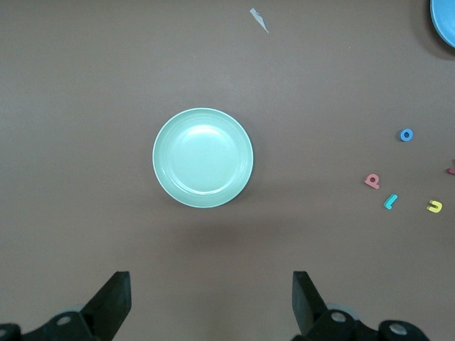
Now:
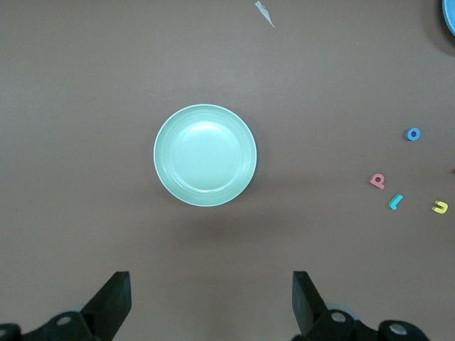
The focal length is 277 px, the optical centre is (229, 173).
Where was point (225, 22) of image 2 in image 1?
[220, 28]
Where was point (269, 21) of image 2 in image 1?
[264, 27]
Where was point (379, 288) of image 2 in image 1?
[376, 287]
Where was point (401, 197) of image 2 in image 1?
[396, 196]
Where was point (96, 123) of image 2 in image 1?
[96, 127]
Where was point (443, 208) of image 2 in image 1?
[438, 207]
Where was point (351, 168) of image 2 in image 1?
[346, 168]
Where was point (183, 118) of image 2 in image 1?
[181, 121]
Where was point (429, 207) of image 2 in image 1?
[423, 206]
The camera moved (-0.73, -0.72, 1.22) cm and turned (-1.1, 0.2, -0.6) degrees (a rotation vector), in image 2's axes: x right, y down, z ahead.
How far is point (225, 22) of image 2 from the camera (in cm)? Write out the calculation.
Same point in image 1: (220, 28)
Lens distortion: small
Corrected for the turn = (220, 28) rotated by (1.1, -0.2, 0.6) degrees = (220, 21)
Shift in x = 220 - 225 = -5 px, too small to triangulate
Depth by eye ≈ 50.9 cm
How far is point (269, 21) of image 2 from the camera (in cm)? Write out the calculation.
Same point in image 1: (264, 27)
Lens distortion: small
Corrected for the turn = (264, 27) rotated by (1.1, -0.2, 0.6) degrees = (265, 21)
Shift in x = 265 - 269 = -4 px, too small to triangulate
Depth by eye ≈ 50.9 cm
